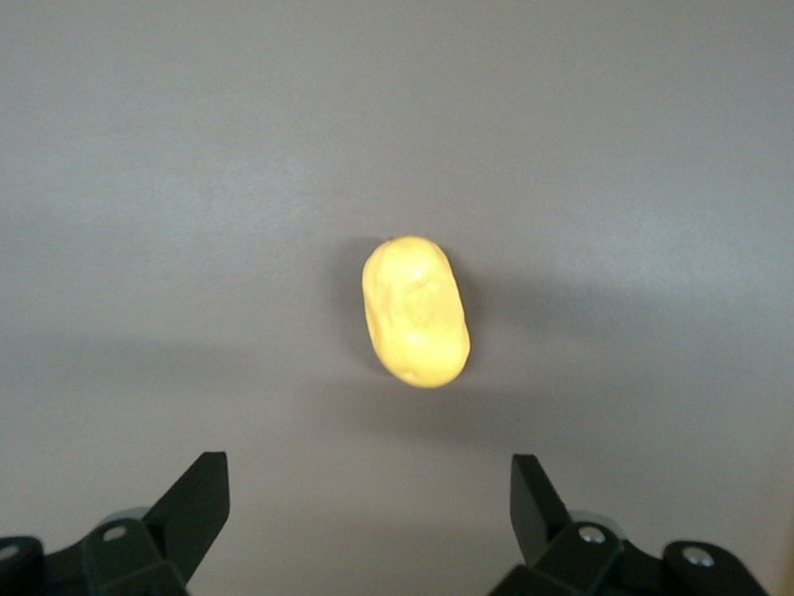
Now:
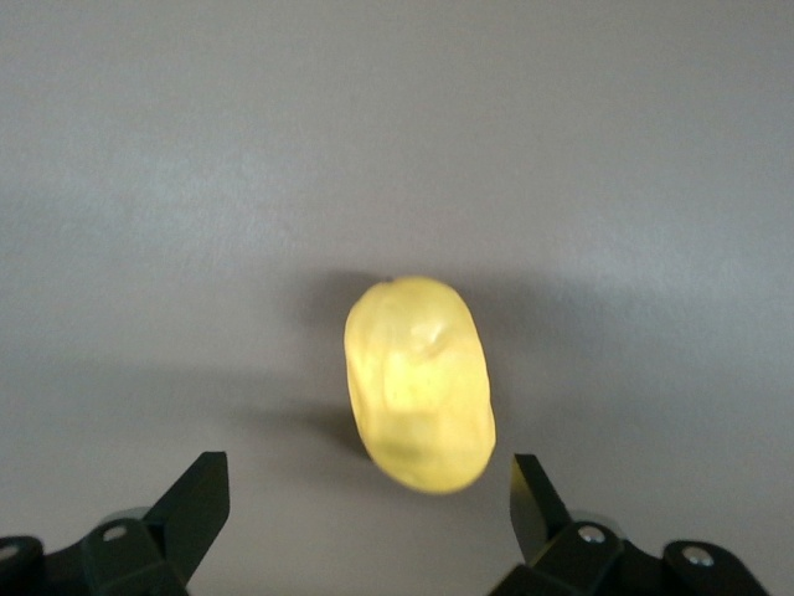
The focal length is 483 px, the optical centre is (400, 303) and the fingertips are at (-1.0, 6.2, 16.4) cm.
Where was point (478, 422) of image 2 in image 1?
[455, 334]
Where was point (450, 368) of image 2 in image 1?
[433, 295]
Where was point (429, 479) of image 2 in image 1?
[424, 376]
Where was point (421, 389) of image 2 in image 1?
[413, 309]
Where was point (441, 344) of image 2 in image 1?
[426, 278]
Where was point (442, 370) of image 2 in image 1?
[427, 296]
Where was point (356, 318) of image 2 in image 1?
[369, 265]
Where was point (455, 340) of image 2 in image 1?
[436, 276]
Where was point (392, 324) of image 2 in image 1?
[393, 266]
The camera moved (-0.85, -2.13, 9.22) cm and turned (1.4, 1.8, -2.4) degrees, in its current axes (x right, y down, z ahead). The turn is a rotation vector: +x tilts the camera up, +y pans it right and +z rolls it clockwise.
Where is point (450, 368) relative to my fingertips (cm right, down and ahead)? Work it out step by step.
In image 1: (433, 295)
Lens distortion: small
Corrected for the turn = (433, 295) rotated by (-1.4, -1.8, 2.4) degrees = (418, 308)
Disparity in y = 308 - 368 = -60 px
Pixels from centre = 308 - 303 = 5 px
Depth = (focal length × move down - pixels from centre × move ahead) / disparity = (483 × (-2.13) - 5 × 9.22) / (-60) = (-1028.79 - 46.1) / (-60) = -1074.89 / (-60) = 17.9 cm
Right of the camera = (x - centre x) × depth / focal length = (450 - 400) × 17.9 / 483 = 1.9 cm
Down from the camera = (y - centre y) × depth / focal length = (368 - 303) × 17.9 / 483 = 2.4 cm
From the fingertips = (right, down, depth) - fingertips = (1.9, 2.4, 17.9) - (-1.0, 6.2, 16.4) = (2.9, -3.8, 1.5) cm
Between the fingers? no
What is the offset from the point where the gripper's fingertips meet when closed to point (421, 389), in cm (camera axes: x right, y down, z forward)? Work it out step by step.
In image 1: (413, 309)
Lens distortion: small
Corrected for the turn = (413, 309) rotated by (-1.4, -1.8, 2.4) degrees = (397, 321)
Disparity in y = 321 - 389 = -68 px
Pixels from centre = 321 - 303 = 18 px
Depth = (focal length × move down - pixels from centre × move ahead) / disparity = (483 × (-2.13) - 18 × 9.22) / (-68) = (-1028.79 - 165.96) / (-68) = -1194.75 / (-68) = 17.6 cm
Right of the camera = (x - centre x) × depth / focal length = (421 - 400) × 17.6 / 483 = 0.8 cm
Down from the camera = (y - centre y) × depth / focal length = (389 - 303) × 17.6 / 483 = 3.1 cm
From the fingertips = (right, down, depth) - fingertips = (0.8, 3.1, 17.6) - (-1.0, 6.2, 16.4) = (1.8, -3.1, 1.2) cm
Between the fingers? no
